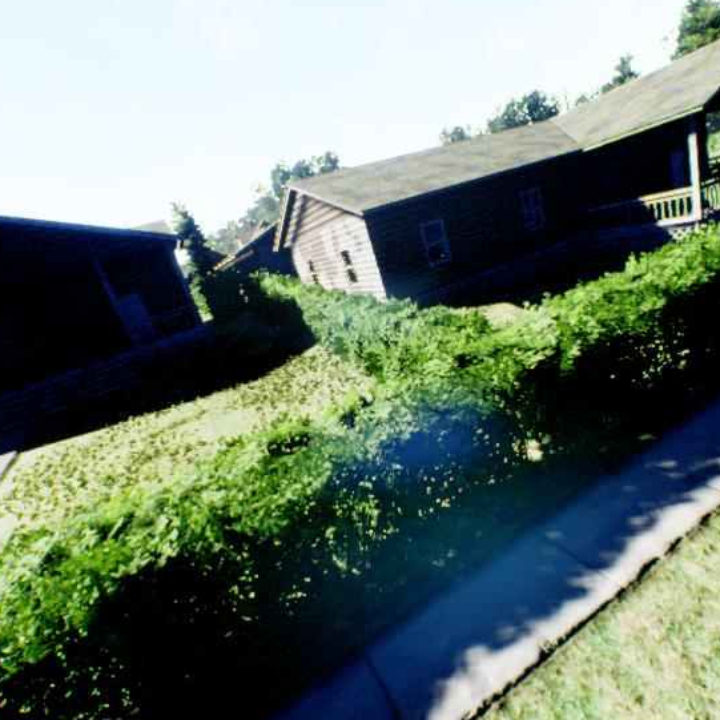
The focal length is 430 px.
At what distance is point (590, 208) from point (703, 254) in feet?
46.3

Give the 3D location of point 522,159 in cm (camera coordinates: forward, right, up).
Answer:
(1630, 633, 777)

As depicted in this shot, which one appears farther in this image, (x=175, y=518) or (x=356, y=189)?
(x=356, y=189)

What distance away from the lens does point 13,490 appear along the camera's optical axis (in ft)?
33.0

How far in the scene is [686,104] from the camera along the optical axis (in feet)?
43.7

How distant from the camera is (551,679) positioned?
321cm

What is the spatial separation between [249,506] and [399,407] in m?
1.77

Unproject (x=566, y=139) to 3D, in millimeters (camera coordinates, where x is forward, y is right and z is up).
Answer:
(18432, 9132, 9721)

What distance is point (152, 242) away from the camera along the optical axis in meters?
16.6

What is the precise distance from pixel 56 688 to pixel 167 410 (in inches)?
406

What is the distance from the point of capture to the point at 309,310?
48.4 ft

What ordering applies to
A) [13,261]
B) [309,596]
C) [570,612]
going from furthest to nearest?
[13,261] → [309,596] → [570,612]

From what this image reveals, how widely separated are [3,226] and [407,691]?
18.2 m

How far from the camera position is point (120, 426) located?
501 inches

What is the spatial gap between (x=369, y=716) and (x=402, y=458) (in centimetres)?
214

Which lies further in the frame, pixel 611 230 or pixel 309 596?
pixel 611 230

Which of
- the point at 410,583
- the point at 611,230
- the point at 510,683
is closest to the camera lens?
the point at 510,683

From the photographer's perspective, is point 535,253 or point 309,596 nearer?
point 309,596

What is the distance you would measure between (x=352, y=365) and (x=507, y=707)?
9.96 meters

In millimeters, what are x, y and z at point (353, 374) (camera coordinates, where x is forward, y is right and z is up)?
(12051, -153, -425)

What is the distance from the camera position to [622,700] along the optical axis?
2.92 m

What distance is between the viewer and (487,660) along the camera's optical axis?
3518 millimetres

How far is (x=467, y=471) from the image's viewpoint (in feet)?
15.0
